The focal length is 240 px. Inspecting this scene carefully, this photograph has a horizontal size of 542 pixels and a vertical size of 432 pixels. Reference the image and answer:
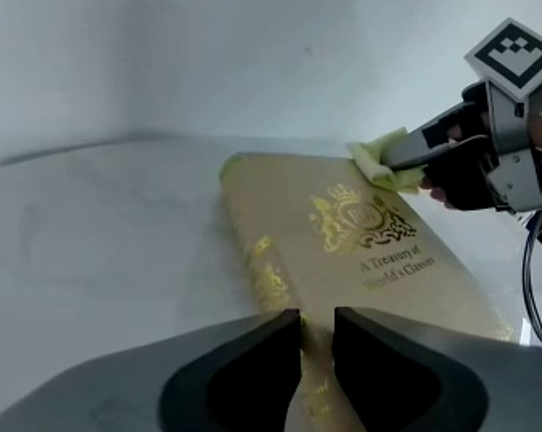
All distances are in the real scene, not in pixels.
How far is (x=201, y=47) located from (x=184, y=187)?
0.424 ft

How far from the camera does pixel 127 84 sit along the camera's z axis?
186 mm

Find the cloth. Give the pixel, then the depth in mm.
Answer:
(373, 156), 238 mm

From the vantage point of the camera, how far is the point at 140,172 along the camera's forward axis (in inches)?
7.82

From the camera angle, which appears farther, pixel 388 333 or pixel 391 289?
pixel 391 289

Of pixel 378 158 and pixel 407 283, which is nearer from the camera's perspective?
pixel 407 283

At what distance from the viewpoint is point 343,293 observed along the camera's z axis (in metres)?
0.131

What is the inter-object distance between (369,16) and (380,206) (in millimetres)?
254

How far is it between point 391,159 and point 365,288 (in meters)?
0.154

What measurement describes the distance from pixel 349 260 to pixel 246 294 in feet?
0.229

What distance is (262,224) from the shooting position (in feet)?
0.480

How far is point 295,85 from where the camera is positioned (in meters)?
0.272

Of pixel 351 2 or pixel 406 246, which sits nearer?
pixel 406 246

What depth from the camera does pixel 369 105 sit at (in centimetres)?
36.2

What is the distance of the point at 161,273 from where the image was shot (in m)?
0.148

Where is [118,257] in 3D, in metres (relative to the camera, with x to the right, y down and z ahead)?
(-0.096, 0.027, 0.144)

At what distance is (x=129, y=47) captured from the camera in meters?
0.163

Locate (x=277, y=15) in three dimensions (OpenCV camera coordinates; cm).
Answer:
(0.0, -19.9, 19.6)
